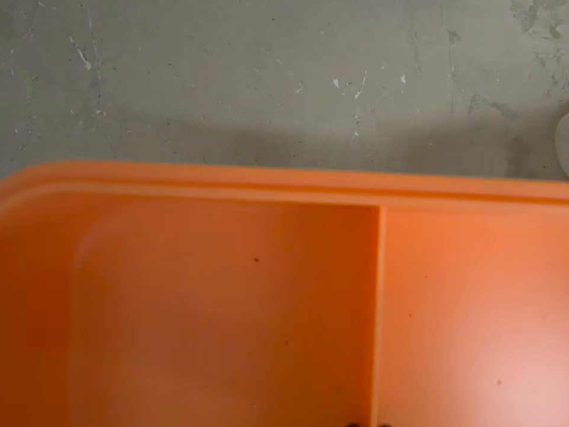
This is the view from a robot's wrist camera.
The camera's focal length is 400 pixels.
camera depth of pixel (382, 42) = 38.7 cm.
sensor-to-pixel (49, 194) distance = 8.6 cm.
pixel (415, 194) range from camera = 7.0 cm.
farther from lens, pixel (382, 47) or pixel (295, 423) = Pixel (382, 47).
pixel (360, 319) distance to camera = 10.3 cm.
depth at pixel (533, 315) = 9.5 cm.
